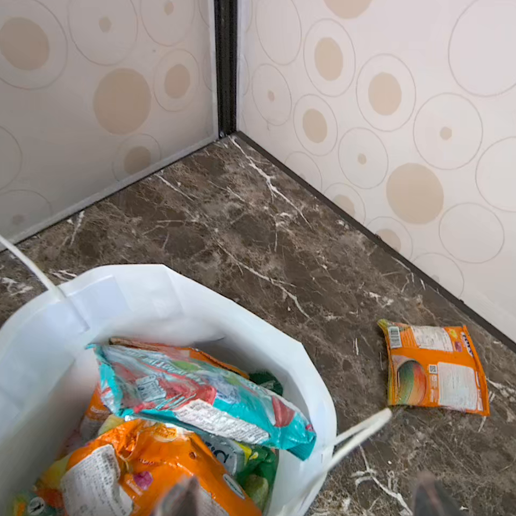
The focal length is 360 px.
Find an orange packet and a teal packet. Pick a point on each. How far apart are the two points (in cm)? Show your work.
Orange packet: at (135, 475), depth ~ 24.3 cm
Teal packet: at (196, 398), depth ~ 23.6 cm
Gap across the image ~ 6.7 cm
Depth gap = 24.3 - 23.6 = 0.7 cm
Distance = sqrt(gap across the image**2 + depth gap**2) = sqrt(6.7**2 + 0.7**2) = 6.7 cm
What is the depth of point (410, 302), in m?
0.62
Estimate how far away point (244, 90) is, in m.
0.74
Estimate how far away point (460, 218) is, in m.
0.59
